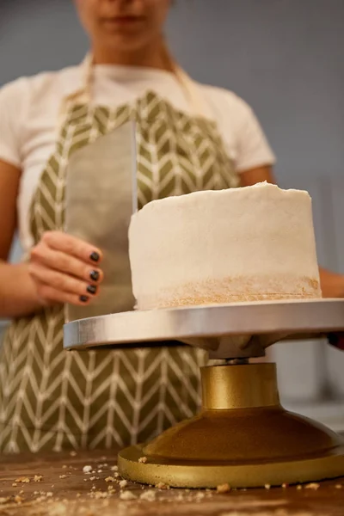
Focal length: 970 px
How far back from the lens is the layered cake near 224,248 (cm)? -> 91.8 cm.
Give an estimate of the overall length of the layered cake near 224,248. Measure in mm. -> 175 mm.
